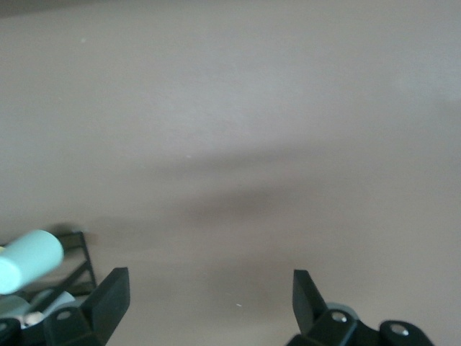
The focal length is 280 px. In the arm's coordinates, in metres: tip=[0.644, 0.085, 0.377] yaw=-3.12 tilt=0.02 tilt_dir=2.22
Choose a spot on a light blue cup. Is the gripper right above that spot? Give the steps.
Light blue cup: pixel (36, 254)
Going straight down, the gripper lands at: (222, 179)
Gap right in the image ≈ -0.291 m
Gap up in the image ≈ -0.096 m
Image right, in the arm's axes = (cos(yaw), sin(yaw)) = (cos(-3.12), sin(-3.12)) = (-1.000, -0.022)
Image up, in the arm's axes = (-sin(yaw), cos(yaw)) = (0.022, -1.000)
Move = gap right · image right + gap up · image up = -0.291 · (-1.000, -0.022) + (-0.096) · (0.022, -1.000) = (0.289, 0.102) m
Goal = tip + move = (0.644, 0.085) + (0.289, 0.102) = (0.933, 0.187) m
Length of the move = √(0.289² + 0.102²) = 0.306 m
Lined up (within 0.02 m)? 0.306 ≥ 0.02, so no
